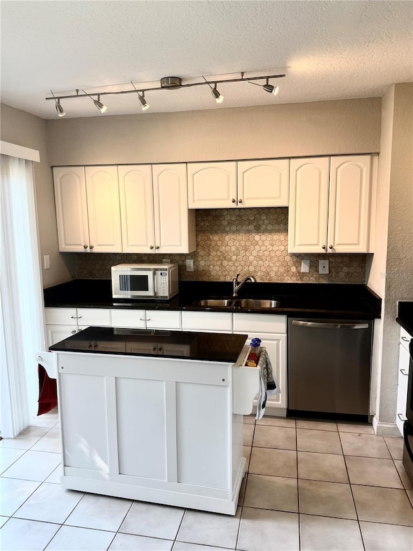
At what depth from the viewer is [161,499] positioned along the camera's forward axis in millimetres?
2229

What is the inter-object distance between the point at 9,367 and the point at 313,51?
304cm

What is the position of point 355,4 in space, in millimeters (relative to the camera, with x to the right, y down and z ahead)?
(668, -1212, 1773)

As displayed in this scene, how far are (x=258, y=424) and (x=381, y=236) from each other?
177 centimetres

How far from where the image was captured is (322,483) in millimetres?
2471

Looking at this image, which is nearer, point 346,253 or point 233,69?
point 233,69

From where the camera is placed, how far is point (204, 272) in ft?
12.9

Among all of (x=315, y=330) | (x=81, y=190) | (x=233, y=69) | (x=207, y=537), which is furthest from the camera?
(x=81, y=190)

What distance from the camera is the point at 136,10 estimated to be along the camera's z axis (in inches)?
70.3

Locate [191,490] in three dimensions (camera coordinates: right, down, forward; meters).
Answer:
(-0.08, 1.18, 2.18)

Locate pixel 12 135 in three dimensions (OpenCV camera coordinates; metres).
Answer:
(-1.57, -1.13, 3.21)

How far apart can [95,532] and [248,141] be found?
2.93 meters

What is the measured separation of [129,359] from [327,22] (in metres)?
1.98

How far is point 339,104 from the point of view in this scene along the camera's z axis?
3.15 m

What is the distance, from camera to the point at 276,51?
7.40 feet

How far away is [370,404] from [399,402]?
12.0 inches

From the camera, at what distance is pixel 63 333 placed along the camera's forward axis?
3.58 meters

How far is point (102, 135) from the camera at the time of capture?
142 inches

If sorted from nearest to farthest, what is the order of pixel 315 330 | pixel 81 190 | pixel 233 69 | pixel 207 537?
pixel 207 537 → pixel 233 69 → pixel 315 330 → pixel 81 190

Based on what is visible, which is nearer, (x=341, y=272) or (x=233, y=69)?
(x=233, y=69)

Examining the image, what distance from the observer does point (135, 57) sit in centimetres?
230

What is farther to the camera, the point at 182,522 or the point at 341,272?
the point at 341,272

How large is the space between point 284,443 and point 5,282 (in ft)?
7.97
